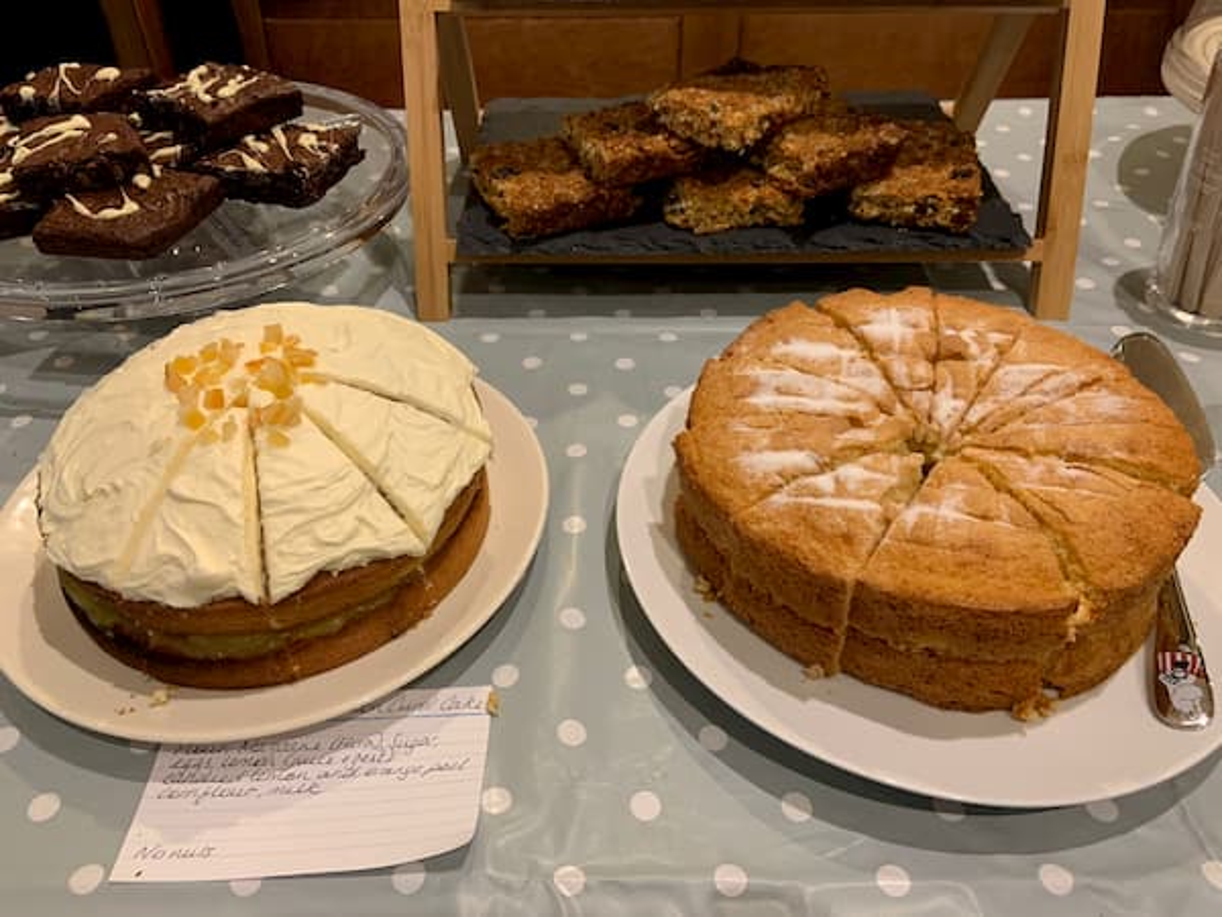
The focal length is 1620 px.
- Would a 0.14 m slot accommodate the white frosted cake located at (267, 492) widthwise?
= nope
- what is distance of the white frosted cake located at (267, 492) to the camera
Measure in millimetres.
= 685
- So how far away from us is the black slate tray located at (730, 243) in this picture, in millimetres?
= 979
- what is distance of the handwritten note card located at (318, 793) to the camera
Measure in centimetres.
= 69.2
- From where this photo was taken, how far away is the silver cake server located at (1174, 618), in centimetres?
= 71.6
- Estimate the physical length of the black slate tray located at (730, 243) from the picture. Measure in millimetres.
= 339
